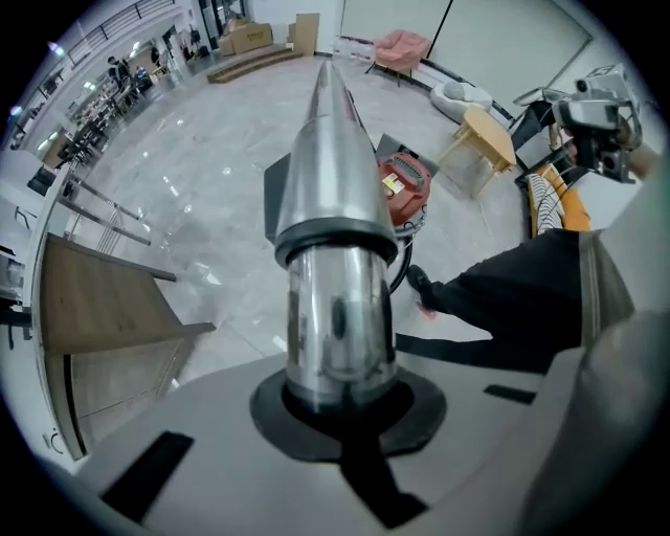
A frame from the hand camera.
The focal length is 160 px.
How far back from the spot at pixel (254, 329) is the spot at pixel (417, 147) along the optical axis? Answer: around 15.0 in
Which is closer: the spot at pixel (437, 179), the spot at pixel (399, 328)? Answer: the spot at pixel (399, 328)
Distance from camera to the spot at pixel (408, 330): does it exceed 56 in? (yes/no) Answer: no
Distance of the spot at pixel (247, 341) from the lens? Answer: around 27.4 in
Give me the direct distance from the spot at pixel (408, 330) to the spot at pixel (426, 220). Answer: around 27.2 in
